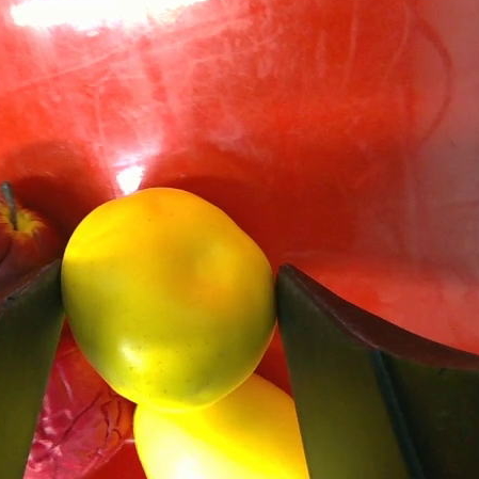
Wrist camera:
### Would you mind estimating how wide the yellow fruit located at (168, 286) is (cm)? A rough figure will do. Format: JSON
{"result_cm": 7}

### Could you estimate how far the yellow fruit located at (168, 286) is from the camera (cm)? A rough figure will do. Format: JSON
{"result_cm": 12}

